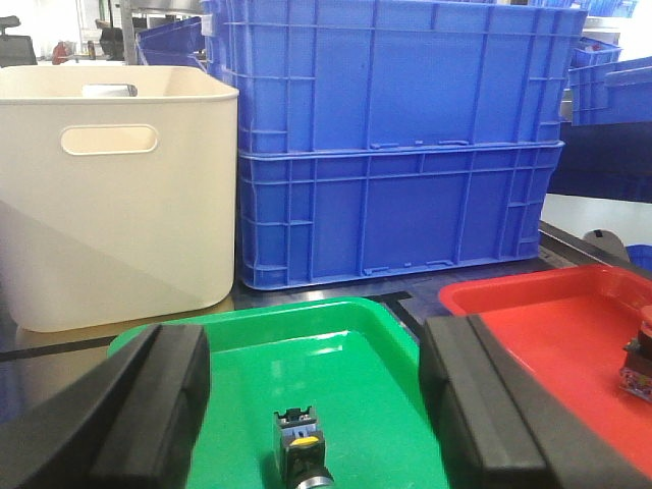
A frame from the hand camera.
Between the surface at [505, 425] and the surface at [231, 53], the one more in the foreground is the surface at [505, 425].
Seen from the camera, the surface at [436, 308] lies at a depth of 22.7 inches.
The surface at [539, 64] is at a depth of 23.8 inches.
Relative to the camera, the surface at [312, 316] sits at a depth of 20.0 inches.
The z-distance from the camera to the surface at [292, 67] is 20.3 inches.
